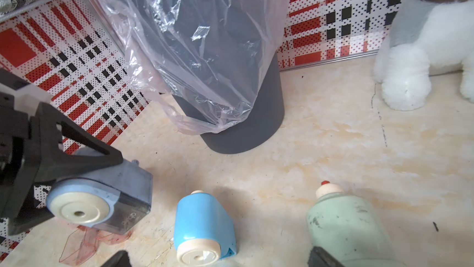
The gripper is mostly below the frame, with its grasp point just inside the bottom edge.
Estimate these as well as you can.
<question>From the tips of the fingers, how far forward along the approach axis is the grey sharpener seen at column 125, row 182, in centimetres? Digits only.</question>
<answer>10.5</answer>
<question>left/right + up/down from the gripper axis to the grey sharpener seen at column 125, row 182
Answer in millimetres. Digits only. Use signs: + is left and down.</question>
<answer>+101, +23</answer>
